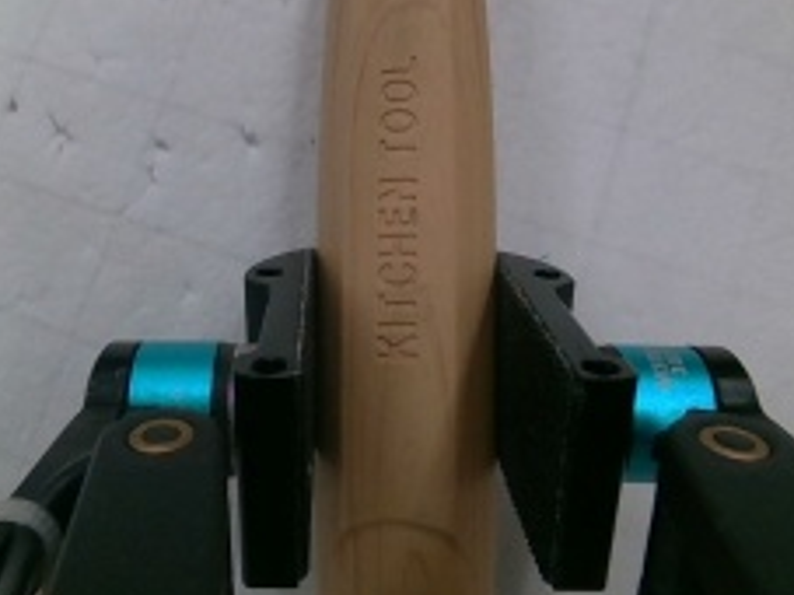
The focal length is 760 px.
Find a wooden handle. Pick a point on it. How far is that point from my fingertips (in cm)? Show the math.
Where the fingertips would meet: at (393, 330), depth ≈ 11.4 cm
Wooden handle: at (403, 495), depth ≈ 7.8 cm
Ahead = object depth − fingertip depth = 7.8 − 11.4 = -3.6 cm
Right of the fingertips ≈ -0.2 cm
Down from the fingertips ≈ 1.5 cm
Distance = √(ahead² + right² + down²) = √((-3.6)² + (-0.2)² + 1.5²) = 3.9 cm
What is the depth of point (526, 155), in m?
0.121
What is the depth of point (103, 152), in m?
0.121
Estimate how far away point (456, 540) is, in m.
0.078
